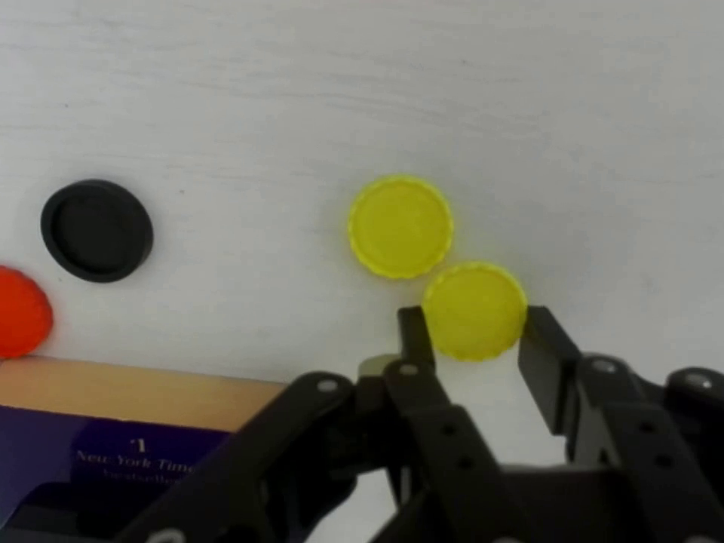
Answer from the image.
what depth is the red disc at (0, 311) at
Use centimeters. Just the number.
18.4
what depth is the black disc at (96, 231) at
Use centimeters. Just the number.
17.2
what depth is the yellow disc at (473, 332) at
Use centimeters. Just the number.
16.7
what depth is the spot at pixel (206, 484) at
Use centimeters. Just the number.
9.1
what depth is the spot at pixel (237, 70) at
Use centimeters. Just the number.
15.4
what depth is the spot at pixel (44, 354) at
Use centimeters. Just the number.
19.5
